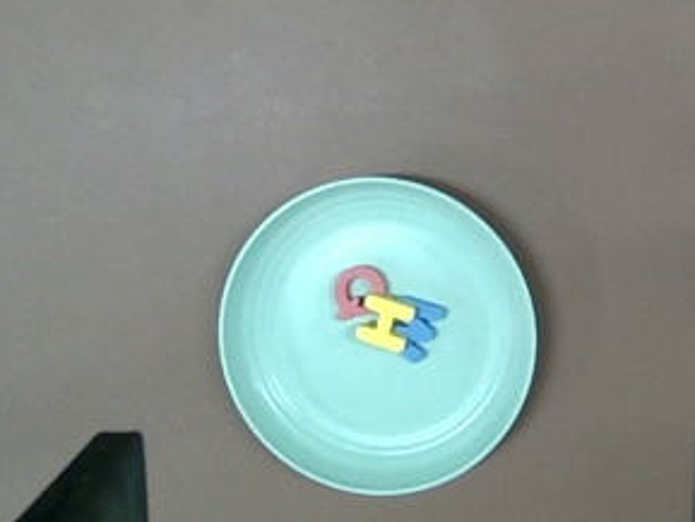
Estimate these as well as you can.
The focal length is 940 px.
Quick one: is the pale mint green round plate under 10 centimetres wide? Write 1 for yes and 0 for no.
0
